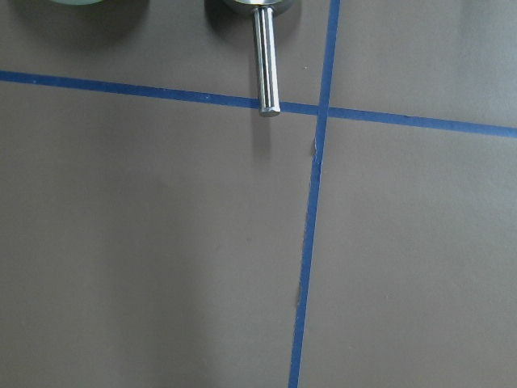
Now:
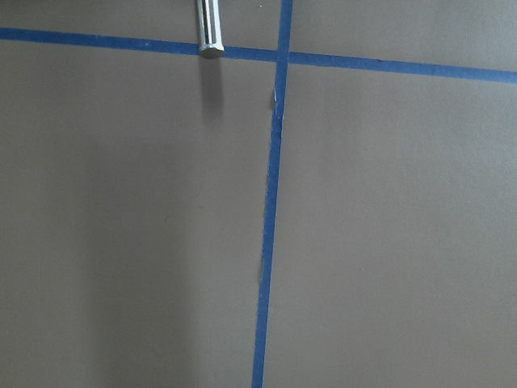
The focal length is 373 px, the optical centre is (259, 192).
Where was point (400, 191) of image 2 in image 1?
[421, 229]
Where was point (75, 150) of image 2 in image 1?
[141, 187]
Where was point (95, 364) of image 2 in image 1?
[149, 376]
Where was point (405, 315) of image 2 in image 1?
[423, 339]
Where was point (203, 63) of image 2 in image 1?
[255, 115]
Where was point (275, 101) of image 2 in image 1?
[316, 149]
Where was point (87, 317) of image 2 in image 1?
[144, 333]
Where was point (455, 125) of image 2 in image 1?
[470, 174]
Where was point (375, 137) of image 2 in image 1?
[400, 182]
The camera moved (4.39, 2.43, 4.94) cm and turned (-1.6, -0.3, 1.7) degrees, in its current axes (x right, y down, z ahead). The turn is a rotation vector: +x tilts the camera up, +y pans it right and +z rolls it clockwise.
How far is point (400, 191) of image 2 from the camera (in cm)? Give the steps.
Same point in image 1: (421, 229)
Lens distortion: small
Corrected for the turn = (421, 229) rotated by (1.6, 0.3, -1.7) degrees = (424, 214)
Parallax in x = 424 - 400 = 24 px
Pixels from centre = 424 - 259 = 165 px
Depth = (focal length * move right - pixels from centre * move ahead) / parallax = (373 * 4.39 - 165 * 4.94) / 24 = (1637.47 - 815.1) / 24 = 822.37 / 24 = 34.3 cm
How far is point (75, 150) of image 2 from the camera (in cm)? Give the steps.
Same point in image 1: (141, 187)
Lens distortion: small
Corrected for the turn = (141, 187) rotated by (1.6, 0.3, -1.7) degrees = (143, 180)
Parallax in x = 143 - 75 = 68 px
Pixels from centre = 143 - 259 = -116 px
Depth = (focal length * move right - pixels from centre * move ahead) / parallax = (373 * 4.39 - (-116) * 4.94) / 68 = (1637.47 - (-573.04)) / 68 = 2210.51 / 68 = 32.5 cm
